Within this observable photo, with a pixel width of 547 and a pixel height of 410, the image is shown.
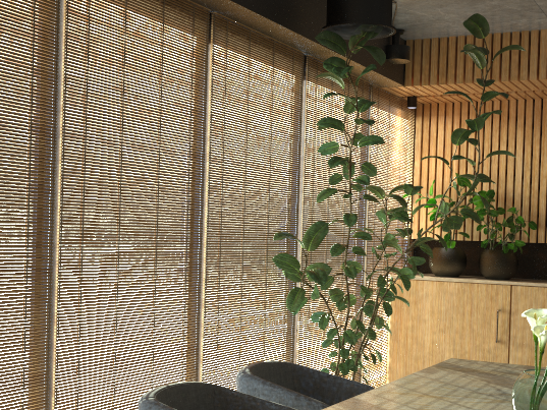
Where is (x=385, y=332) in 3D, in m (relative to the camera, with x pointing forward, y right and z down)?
(9.00, 1.11, 1.27)

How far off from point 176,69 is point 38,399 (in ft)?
7.13

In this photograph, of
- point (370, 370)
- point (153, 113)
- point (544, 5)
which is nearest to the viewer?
point (153, 113)

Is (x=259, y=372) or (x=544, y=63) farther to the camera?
(x=544, y=63)

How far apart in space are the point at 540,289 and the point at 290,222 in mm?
2742

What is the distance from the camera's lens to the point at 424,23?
7.93 metres

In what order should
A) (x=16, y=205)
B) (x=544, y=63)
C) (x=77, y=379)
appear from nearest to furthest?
(x=16, y=205)
(x=77, y=379)
(x=544, y=63)

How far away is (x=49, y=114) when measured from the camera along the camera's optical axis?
4432 mm

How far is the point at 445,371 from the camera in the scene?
4951 millimetres

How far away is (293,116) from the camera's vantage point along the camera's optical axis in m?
6.99

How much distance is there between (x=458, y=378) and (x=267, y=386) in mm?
1007

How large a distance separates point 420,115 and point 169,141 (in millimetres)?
4805

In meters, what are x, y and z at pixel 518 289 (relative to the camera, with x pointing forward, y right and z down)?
(8.55, 2.29, 0.79)

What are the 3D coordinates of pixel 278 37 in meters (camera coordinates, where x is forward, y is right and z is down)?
(6.57, 0.03, -1.21)

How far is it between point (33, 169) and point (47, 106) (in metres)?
0.33

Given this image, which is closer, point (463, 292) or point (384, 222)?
point (384, 222)

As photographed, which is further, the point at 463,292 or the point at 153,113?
the point at 463,292

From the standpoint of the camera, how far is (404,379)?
4.61 metres

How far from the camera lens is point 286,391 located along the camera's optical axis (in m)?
4.49

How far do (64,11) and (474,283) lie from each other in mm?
5424

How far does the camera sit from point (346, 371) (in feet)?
23.4

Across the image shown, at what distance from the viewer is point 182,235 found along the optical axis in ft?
18.2

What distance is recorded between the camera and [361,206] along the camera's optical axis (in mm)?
8321
